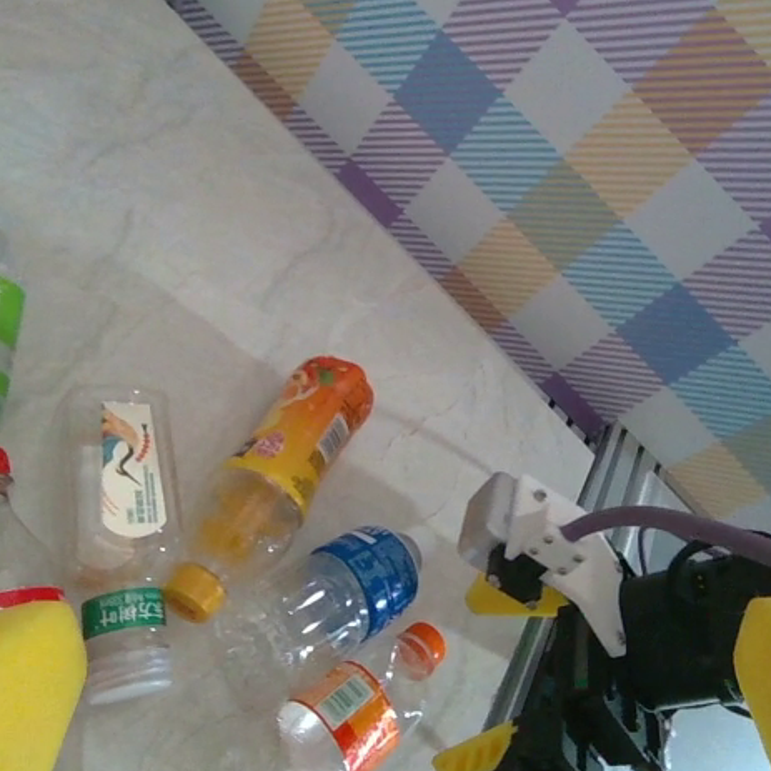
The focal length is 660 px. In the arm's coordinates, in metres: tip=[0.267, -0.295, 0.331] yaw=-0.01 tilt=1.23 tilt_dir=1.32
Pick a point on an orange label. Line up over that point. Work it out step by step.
Orange label: pixel (352, 703)
Going straight down, the gripper lands: below the image
Offset right in the image ≈ 0.134 m
Offset up in the image ≈ 0.062 m
Image right, in the arm's axes = (cos(yaw), sin(yaw)) = (cos(-0.01), sin(-0.01)) = (1.000, -0.010)
Image up, in the arm's axes = (-sin(yaw), cos(yaw)) = (0.010, 1.000)
Move = offset right × image right + offset up × image up = 0.134 × (1.000, -0.010) + 0.062 × (0.010, 1.000) = (0.135, 0.061) m
Goal = tip + move = (0.267, -0.295) + (0.135, 0.061) = (0.402, -0.234) m
Length of the move = √(0.135² + 0.061²) = 0.148 m
Lined up before the move (within 0.02 m)? 0.148 ≥ 0.02, so no
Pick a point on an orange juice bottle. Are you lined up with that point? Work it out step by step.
Orange juice bottle: pixel (252, 515)
Going straight down, the gripper lands: below the image
Offset right in the image ≈ 0.067 m
Offset up in the image ≈ 0.163 m
Image right, in the arm's axes = (cos(yaw), sin(yaw)) = (cos(-0.01), sin(-0.01)) = (1.000, -0.010)
Image up, in the arm's axes = (-sin(yaw), cos(yaw)) = (0.010, 1.000)
Move = offset right × image right + offset up × image up = 0.067 × (1.000, -0.010) + 0.163 × (0.010, 1.000) = (0.069, 0.162) m
Goal = tip + move = (0.267, -0.295) + (0.069, 0.162) = (0.336, -0.133) m
Length of the move = √(0.069² + 0.162²) = 0.176 m
Lined up (within 0.02 m)? 0.176 ≥ 0.02, so no
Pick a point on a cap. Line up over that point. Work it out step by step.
Cap: pixel (192, 590)
Going straight down, the gripper lands: below the image
Offset right in the image ≈ 0.040 m
Offset up in the image ≈ 0.107 m
Image right, in the arm's axes = (cos(yaw), sin(yaw)) = (cos(-0.01), sin(-0.01)) = (1.000, -0.010)
Image up, in the arm's axes = (-sin(yaw), cos(yaw)) = (0.010, 1.000)
Move = offset right × image right + offset up × image up = 0.040 × (1.000, -0.010) + 0.107 × (0.010, 1.000) = (0.041, 0.107) m
Goal = tip + move = (0.267, -0.295) + (0.041, 0.107) = (0.308, -0.188) m
Length of the move = √(0.041² + 0.107²) = 0.115 m
Lined up before the move (within 0.02 m)? 0.115 ≥ 0.02, so no
